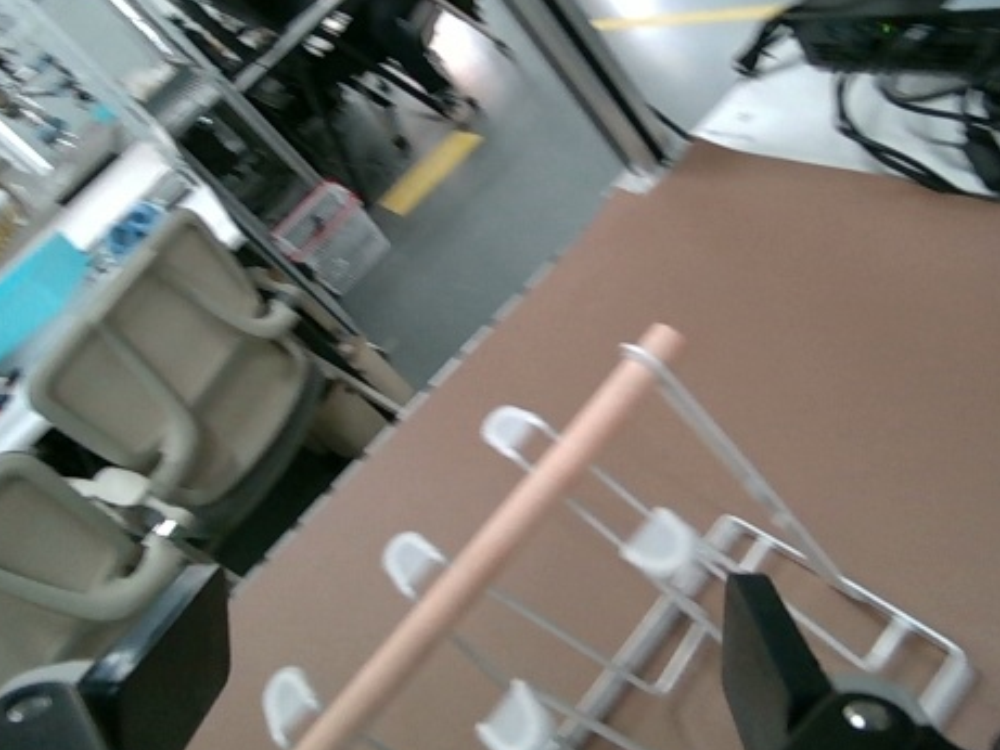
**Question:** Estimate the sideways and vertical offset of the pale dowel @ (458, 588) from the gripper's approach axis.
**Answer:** left 13 millimeters, down 42 millimeters

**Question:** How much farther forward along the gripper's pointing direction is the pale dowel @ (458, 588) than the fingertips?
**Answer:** approximately 107 millimeters

